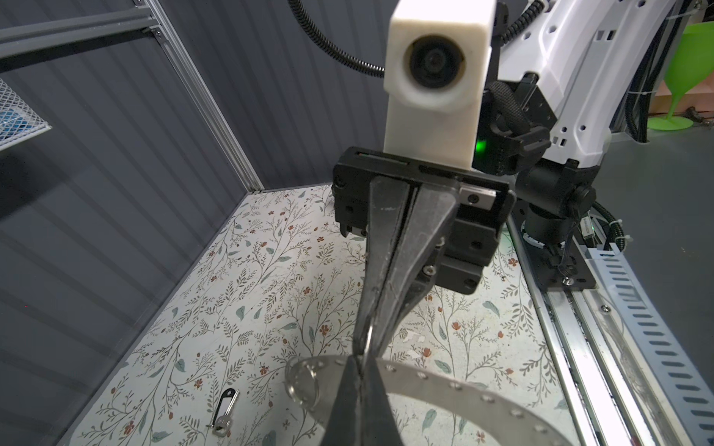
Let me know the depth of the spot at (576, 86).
292 mm.
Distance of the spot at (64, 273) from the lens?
446 mm.
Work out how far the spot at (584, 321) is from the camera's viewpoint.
333 mm.
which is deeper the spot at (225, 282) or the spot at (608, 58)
The spot at (225, 282).
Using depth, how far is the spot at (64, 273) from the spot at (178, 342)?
217 mm.
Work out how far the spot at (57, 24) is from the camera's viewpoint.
435 mm.
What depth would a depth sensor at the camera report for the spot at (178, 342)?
482 mm.
